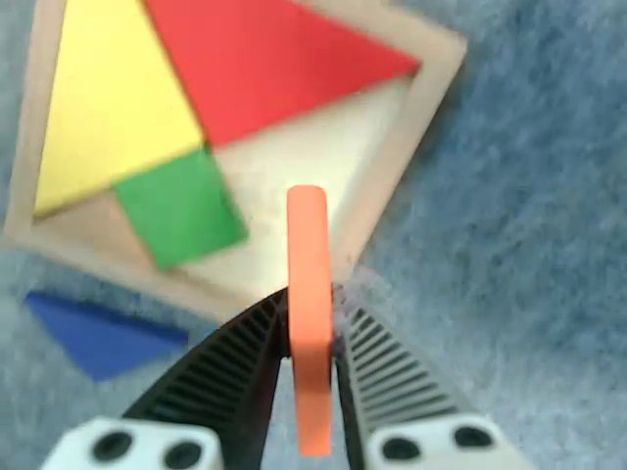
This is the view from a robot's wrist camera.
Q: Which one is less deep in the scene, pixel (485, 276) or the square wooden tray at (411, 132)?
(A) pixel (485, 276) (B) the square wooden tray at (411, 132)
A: B
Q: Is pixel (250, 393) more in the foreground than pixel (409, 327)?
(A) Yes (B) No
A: A
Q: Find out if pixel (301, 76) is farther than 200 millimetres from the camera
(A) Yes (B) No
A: B
